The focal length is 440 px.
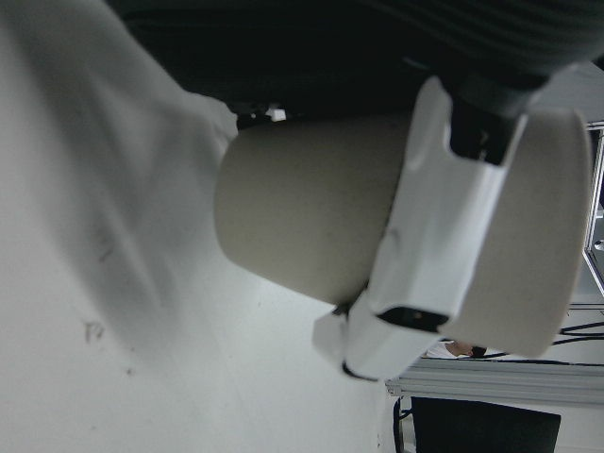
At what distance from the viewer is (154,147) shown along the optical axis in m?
0.166

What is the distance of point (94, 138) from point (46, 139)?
0.72 inches

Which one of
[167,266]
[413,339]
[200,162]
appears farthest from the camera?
[200,162]

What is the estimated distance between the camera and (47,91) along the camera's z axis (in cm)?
12.2

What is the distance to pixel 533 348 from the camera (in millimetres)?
98

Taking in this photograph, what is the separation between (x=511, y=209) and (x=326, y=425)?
1.107 feet

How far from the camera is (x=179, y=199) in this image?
0.181 metres

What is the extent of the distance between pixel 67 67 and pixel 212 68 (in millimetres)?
66

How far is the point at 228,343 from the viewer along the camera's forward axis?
0.217 metres

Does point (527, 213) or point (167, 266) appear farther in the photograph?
point (167, 266)

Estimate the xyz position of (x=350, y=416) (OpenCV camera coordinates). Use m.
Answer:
(0.051, 0.208, 0.472)

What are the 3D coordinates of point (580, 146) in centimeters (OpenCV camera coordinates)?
(5.9, -1.7, 9.3)

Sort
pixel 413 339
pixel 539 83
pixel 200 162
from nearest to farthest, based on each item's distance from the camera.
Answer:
pixel 539 83 < pixel 413 339 < pixel 200 162

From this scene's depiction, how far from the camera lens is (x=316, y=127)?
118 millimetres

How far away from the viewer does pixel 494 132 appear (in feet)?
0.239

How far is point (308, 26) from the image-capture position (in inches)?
2.99

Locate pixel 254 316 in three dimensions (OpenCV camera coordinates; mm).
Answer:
(-28, 52, 246)

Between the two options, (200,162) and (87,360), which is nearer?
(87,360)

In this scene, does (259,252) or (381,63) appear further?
(259,252)

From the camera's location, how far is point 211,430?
197mm

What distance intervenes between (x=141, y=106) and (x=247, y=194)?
6.9cm

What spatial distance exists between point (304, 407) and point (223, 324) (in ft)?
0.479
